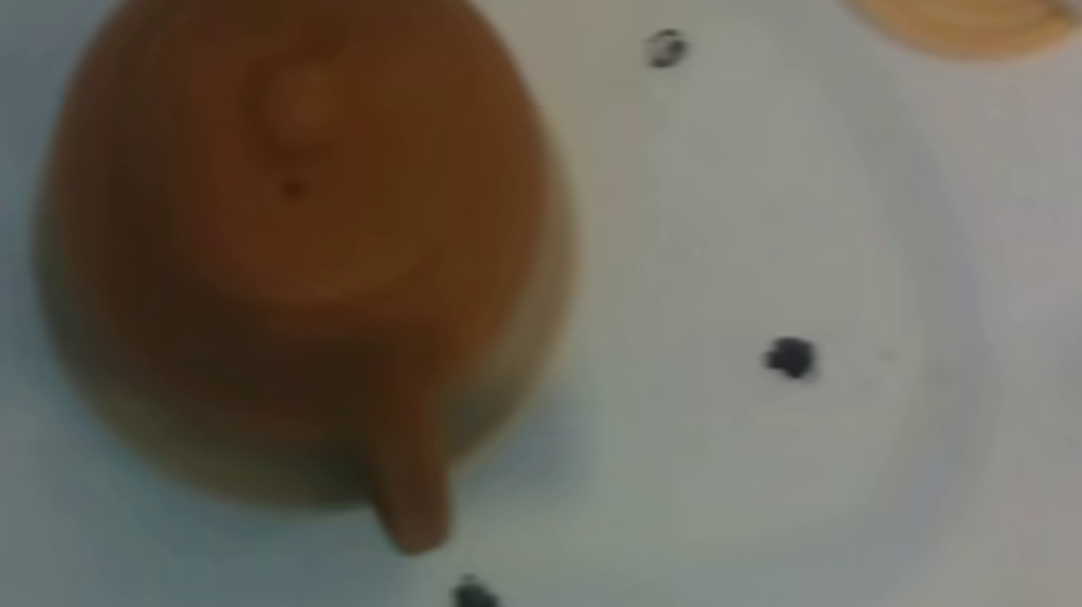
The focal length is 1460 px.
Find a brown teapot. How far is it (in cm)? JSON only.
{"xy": [301, 173], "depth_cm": 23.1}
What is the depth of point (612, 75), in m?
0.31
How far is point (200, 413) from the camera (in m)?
0.26
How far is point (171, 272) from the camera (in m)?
0.24
